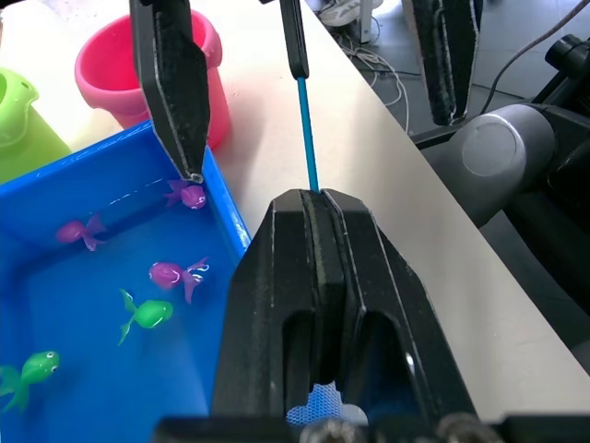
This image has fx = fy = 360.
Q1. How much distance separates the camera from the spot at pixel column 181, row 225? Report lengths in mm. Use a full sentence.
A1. The spot at pixel column 181, row 225 appears at a camera distance of 256mm.

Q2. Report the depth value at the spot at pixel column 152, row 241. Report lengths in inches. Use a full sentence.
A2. The camera sees the spot at pixel column 152, row 241 at a depth of 9.9in.

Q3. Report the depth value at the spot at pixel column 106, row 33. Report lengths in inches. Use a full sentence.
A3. The camera sees the spot at pixel column 106, row 33 at a depth of 11.0in.

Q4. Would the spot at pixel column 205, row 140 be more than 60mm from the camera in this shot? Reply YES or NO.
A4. YES

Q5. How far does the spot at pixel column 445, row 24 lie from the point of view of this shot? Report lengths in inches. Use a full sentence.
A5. Relative to the camera, the spot at pixel column 445, row 24 sits at a depth of 3.3in.

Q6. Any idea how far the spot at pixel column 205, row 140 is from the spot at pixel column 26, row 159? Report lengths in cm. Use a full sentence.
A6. The real-world distance between the spot at pixel column 205, row 140 and the spot at pixel column 26, row 159 is approximately 21.3cm.

